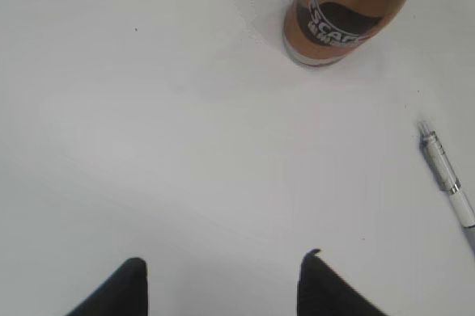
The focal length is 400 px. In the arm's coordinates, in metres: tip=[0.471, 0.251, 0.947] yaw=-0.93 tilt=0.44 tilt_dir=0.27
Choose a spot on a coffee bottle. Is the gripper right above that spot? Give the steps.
Coffee bottle: pixel (323, 30)
Going straight down, the gripper lands at: (180, 231)
Gap right in the picture ≈ 0.087 m
Gap up in the picture ≈ 0.135 m
Picture right, in the arm's axes = (cos(yaw), sin(yaw)) = (cos(-0.93), sin(-0.93)) = (0.598, -0.802)
Picture up, in the arm's axes = (-sin(yaw), cos(yaw)) = (0.802, 0.598)
Move = gap right × picture right + gap up × picture up = 0.087 × (0.598, -0.802) + 0.135 × (0.802, 0.598) = (0.160, 0.011) m
New position = tip + move = (0.471, 0.251) + (0.160, 0.011) = (0.631, 0.262) m
Length of the move = √(0.160² + 0.011²) = 0.160 m
Lined up (within 0.02 m)? 0.160 ≥ 0.02, so no
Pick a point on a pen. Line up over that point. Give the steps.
Pen: pixel (432, 149)
Going straight down, the gripper lands at: (180, 231)
Gap right in the picture ≈ 0.203 m
Gap up in the picture ≈ 0.066 m
Picture right, in the arm's axes = (cos(yaw), sin(yaw)) = (cos(-0.93), sin(-0.93)) = (0.598, -0.802)
Picture up, in the arm's axes = (-sin(yaw), cos(yaw)) = (0.802, 0.598)
Move = gap right × picture right + gap up × picture up = 0.203 × (0.598, -0.802) + 0.066 × (0.802, 0.598) = (0.174, -0.123) m
New position = tip + move = (0.471, 0.251) + (0.174, -0.123) = (0.645, 0.128) m
Length of the move = √(0.174² + (-0.123)²) = 0.213 m
Lined up before moving (within 0.02 m)? 0.213 ≥ 0.02, so no
